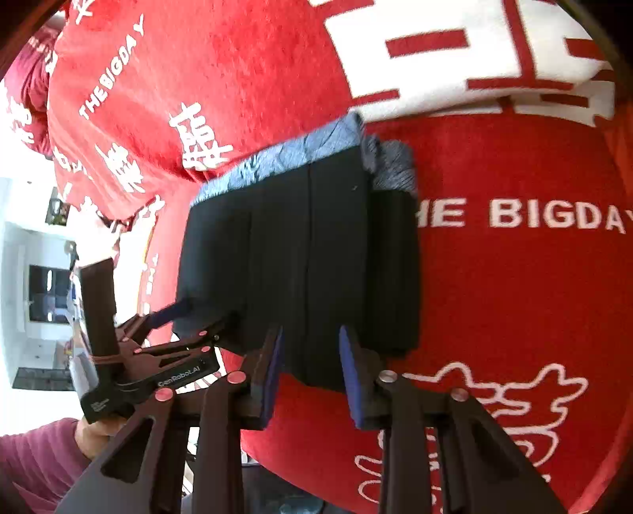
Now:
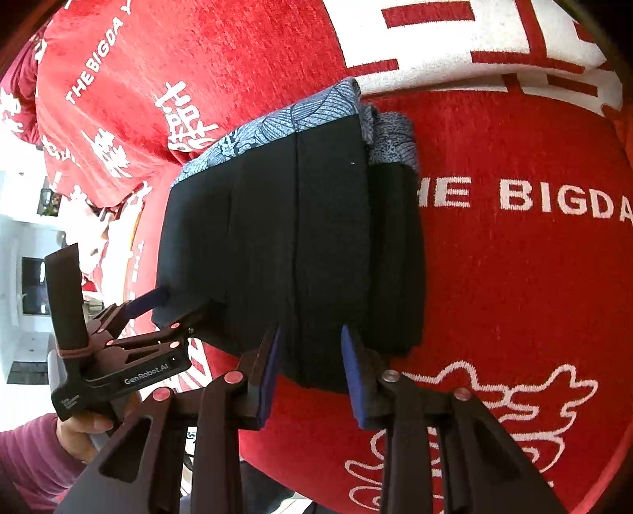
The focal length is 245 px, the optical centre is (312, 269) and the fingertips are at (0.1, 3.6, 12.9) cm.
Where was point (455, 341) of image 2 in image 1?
[451, 343]
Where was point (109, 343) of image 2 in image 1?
[137, 351]
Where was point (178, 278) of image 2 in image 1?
[200, 291]
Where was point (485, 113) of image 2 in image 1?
[479, 136]
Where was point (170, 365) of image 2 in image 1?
[201, 368]
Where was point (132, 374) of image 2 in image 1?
[166, 377]
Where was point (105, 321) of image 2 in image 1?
[129, 331]
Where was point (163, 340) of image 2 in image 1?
[191, 347]
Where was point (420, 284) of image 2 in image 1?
[418, 296]
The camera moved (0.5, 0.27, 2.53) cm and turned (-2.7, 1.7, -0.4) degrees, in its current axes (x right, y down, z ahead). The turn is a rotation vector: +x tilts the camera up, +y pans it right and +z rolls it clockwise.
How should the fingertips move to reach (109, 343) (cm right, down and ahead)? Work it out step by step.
Same point in image 1: (137, 351)
Lens distortion: too large to triangulate
Estimated depth ≈ 13.5 cm
Right of the camera ≈ -15.8 cm
Down from the camera ≈ 5.8 cm
From the fingertips = (right, down, depth) - fingertips = (-15.8, 5.8, 13.5) - (0.1, 3.6, 12.9) = (-15.9, 2.2, 0.6) cm
Between the fingers? no
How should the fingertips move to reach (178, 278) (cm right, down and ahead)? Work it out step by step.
Same point in image 1: (200, 291)
Lens distortion: too large to triangulate
Estimated depth ≈ 22.0 cm
Right of the camera ≈ -13.5 cm
Down from the camera ≈ 0.9 cm
From the fingertips = (right, down, depth) - fingertips = (-13.5, 0.9, 22.0) - (0.1, 3.6, 12.9) = (-13.6, -2.7, 9.1) cm
Between the fingers? no
